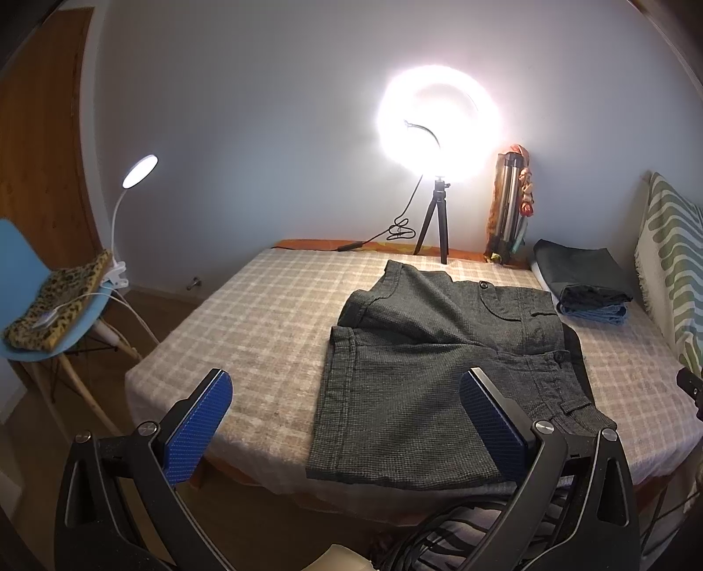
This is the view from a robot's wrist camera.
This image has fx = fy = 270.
How far apart are pixel (456, 172) and pixel (122, 204) in real space, point to point? Use a full sentence.
Answer: A straight line from pixel (456, 172) to pixel (122, 204) would be 1481 millimetres long.
How far apart are pixel (212, 249) and pixel (359, 312) in real space, point to point? Use a full sentence.
Answer: A straight line from pixel (212, 249) to pixel (359, 312) would be 779 millimetres long.
How far apart are pixel (475, 334) and pixel (187, 127) in real space, point to point? Use a full sentence.
Answer: A straight line from pixel (475, 334) to pixel (187, 127) would be 1047 millimetres long.
Of pixel (456, 172) and pixel (212, 249), which has the smaller depth? Use a full sentence.
Answer: Measured from the camera, the closer of pixel (456, 172) and pixel (212, 249) is pixel (456, 172).
Tell me if pixel (475, 334) is nearer to the camera than 800 millimetres.
Answer: yes
I'm trying to figure out how much farther back pixel (122, 204) is than pixel (404, 229). Any idea? Use a full sentence.
Answer: Compared with pixel (404, 229), pixel (122, 204) is farther from the lens by 294 millimetres.
Checking: how far is pixel (359, 312) from my camera right now? Use a full sentence.
Answer: In camera coordinates, pixel (359, 312) has a depth of 422 millimetres.
What depth would a depth sensor at the camera report for pixel (187, 127)? Use a full sentence.
Answer: Pixel (187, 127) has a depth from the camera of 703 millimetres.
